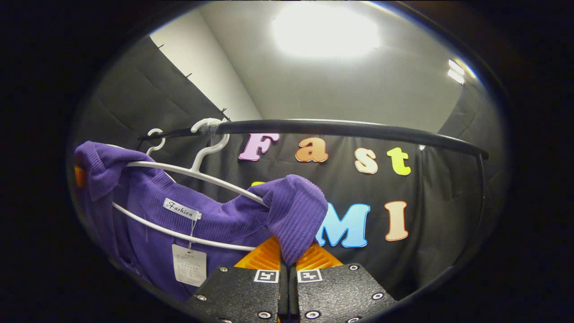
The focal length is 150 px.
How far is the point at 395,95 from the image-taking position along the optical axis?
1554 millimetres

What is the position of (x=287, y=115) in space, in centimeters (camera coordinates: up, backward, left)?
(107.3, -263.2, 0.3)

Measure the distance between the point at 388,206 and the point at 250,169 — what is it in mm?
925

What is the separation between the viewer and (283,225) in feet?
0.366

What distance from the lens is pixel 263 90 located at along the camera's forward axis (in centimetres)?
210.4

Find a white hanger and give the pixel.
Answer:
(188, 172)

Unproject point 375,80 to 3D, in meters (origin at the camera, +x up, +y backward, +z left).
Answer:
(1.375, -1.452, -1.257)

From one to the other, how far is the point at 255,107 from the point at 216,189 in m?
2.155

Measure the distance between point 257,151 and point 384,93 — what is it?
2158mm

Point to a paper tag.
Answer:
(189, 264)

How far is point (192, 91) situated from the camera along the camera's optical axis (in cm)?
88.2

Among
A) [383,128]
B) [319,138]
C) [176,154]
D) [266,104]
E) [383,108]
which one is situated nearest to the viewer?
[383,128]

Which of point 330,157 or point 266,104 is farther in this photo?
point 266,104

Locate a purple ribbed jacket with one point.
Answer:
[148, 210]

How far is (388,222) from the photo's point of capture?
62.0 centimetres

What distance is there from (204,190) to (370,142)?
1291 millimetres

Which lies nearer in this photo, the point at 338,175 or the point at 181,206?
the point at 181,206

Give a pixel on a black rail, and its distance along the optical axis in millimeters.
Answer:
[336, 128], 134 millimeters

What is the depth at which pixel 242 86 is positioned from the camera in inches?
77.16

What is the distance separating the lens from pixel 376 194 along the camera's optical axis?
74.1cm

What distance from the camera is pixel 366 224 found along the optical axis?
649 millimetres
